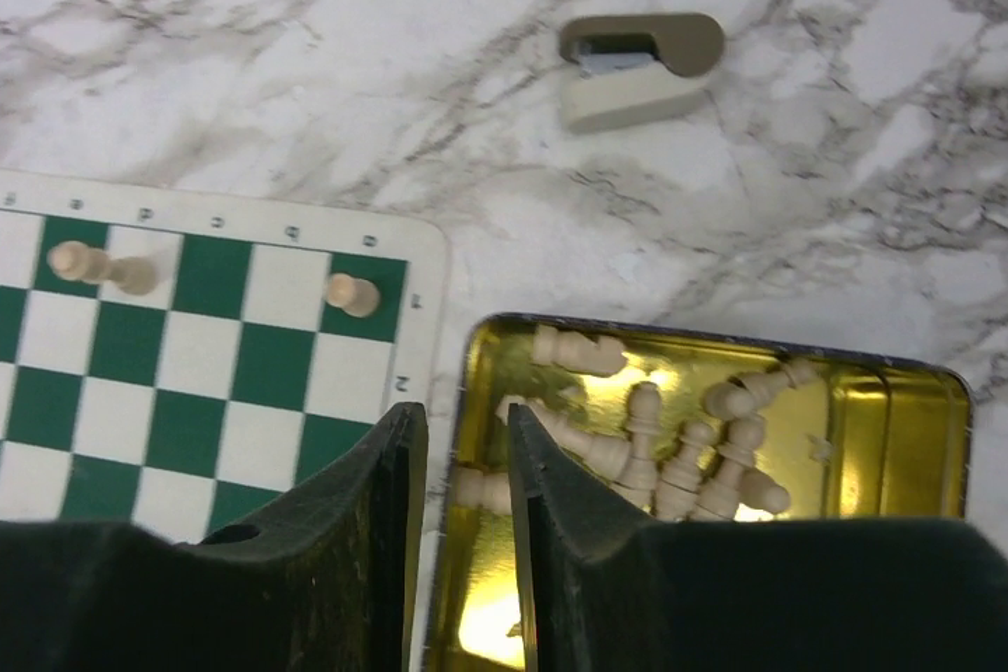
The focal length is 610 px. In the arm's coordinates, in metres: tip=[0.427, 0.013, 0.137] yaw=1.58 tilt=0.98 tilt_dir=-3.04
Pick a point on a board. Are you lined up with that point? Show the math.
Board: at (93, 402)
Spot straight below the gripper: (510, 410)
Gap right in the picture ~ -0.199 m
Gap up in the picture ~ 0.004 m
Picture right, in the arm's axes = (cos(yaw), sin(yaw)) = (cos(1.58), sin(1.58)) = (-0.009, 1.000)
Picture up, in the arm's axes = (-sin(yaw), cos(yaw)) = (-1.000, -0.009)
Move = gap right * picture right + gap up * picture up = -0.199 * (-0.009, 1.000) + 0.004 * (-1.000, -0.009) = (-0.002, -0.199) m
Goal = tip + move = (0.427, 0.013) + (-0.002, -0.199) = (0.425, -0.186) m
Distance to move = sqrt((-0.002)**2 + (-0.199)**2) = 0.199 m
Lined up (within 0.02 m)? 0.199 >= 0.02, so no
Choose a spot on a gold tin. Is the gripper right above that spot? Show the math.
Gold tin: at (864, 451)
Spot straight below the gripper: (510, 410)
Gap right in the picture ~ 0.145 m
Gap up in the picture ~ -0.017 m
Picture right, in the arm's axes = (cos(yaw), sin(yaw)) = (cos(1.58), sin(1.58)) = (-0.009, 1.000)
Picture up, in the arm's axes = (-sin(yaw), cos(yaw)) = (-1.000, -0.009)
Move = gap right * picture right + gap up * picture up = 0.145 * (-0.009, 1.000) + (-0.017) * (-1.000, -0.009) = (0.016, 0.145) m
Goal = tip + move = (0.427, 0.013) + (0.016, 0.145) = (0.443, 0.158) m
Distance to move = sqrt(0.016**2 + 0.145**2) = 0.146 m
Lined up (within 0.02 m)? 0.146 >= 0.02, so no
